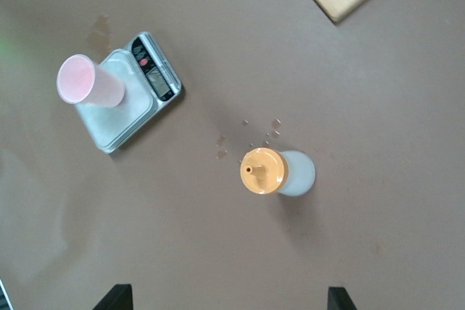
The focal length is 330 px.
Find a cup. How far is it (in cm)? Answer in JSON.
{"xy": [83, 82], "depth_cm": 52.5}
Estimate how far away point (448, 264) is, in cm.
45.4
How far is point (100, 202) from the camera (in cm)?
65.7
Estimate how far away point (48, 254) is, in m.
0.70
